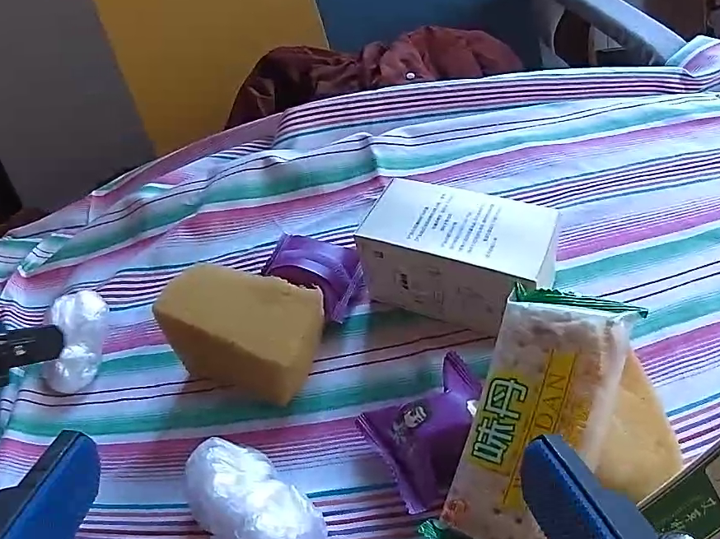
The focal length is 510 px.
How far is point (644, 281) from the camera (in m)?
0.238
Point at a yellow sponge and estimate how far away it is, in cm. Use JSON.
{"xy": [243, 328], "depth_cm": 24.1}
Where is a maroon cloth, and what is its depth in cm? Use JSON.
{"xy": [379, 65], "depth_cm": 49.8}
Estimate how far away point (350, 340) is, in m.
0.275
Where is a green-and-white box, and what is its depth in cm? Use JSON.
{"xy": [717, 480], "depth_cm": 11.7}
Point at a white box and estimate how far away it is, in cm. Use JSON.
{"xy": [457, 254], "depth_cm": 22.6}
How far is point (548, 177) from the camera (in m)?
0.313
